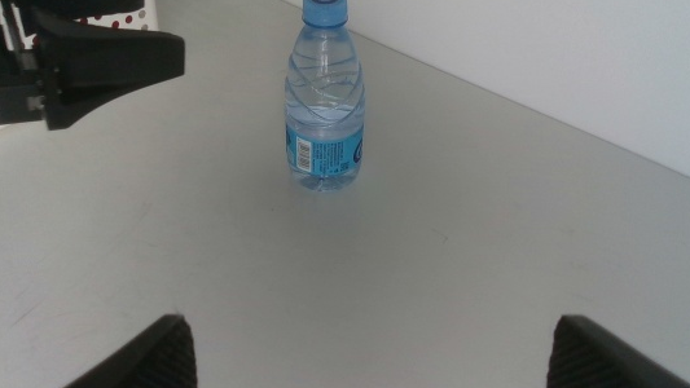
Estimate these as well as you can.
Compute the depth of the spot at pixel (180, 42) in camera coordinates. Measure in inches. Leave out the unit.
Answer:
12.0
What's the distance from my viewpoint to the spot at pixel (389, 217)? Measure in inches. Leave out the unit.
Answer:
19.8
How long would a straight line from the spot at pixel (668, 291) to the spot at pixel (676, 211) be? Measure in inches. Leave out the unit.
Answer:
3.9
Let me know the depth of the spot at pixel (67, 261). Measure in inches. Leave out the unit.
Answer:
17.9
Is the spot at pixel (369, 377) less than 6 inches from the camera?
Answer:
no
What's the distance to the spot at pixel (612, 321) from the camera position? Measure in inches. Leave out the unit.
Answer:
17.1
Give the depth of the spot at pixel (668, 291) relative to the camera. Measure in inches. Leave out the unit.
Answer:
18.0
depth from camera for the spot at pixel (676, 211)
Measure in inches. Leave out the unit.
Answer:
20.6
